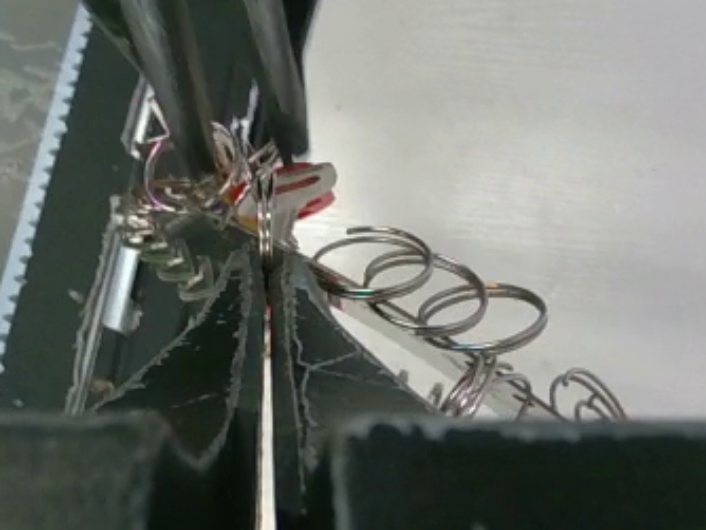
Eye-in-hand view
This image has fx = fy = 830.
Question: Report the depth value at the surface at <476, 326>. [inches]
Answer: 15.7

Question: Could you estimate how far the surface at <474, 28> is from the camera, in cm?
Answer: 43.4

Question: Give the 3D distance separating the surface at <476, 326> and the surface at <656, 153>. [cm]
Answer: 11.9

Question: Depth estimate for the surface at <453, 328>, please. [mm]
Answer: 394

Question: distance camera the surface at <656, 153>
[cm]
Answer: 40.2

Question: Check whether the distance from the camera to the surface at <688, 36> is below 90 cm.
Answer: Yep.

